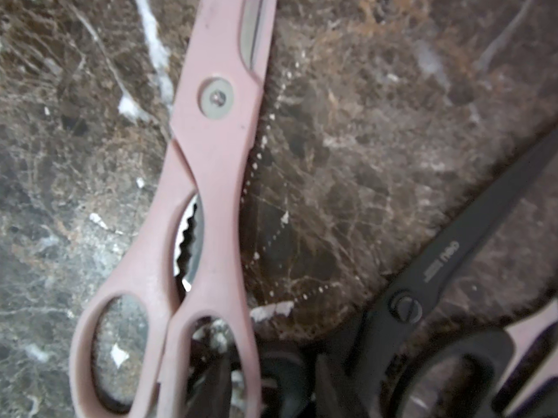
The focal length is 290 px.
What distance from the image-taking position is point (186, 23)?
0.095 m

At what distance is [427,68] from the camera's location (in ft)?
0.306

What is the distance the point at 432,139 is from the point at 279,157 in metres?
0.049

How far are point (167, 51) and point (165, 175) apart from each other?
39 millimetres

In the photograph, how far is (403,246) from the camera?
0.098 meters

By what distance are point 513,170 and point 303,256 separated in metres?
0.069

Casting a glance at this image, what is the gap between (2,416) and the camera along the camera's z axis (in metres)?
0.110

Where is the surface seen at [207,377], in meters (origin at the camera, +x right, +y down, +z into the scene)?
(-0.021, 0.045, 0.083)

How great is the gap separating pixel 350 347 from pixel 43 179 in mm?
121

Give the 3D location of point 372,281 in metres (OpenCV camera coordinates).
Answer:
(0.031, 0.023, 0.100)

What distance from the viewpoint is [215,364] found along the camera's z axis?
89 millimetres

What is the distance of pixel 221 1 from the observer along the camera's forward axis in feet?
0.283

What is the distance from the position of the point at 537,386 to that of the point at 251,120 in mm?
121

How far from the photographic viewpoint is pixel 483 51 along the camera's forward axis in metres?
0.092

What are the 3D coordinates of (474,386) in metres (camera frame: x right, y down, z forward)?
(0.065, 0.055, 0.100)

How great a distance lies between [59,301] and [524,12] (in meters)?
0.179

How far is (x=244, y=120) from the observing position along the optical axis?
0.289ft

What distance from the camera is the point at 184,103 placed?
0.286 feet
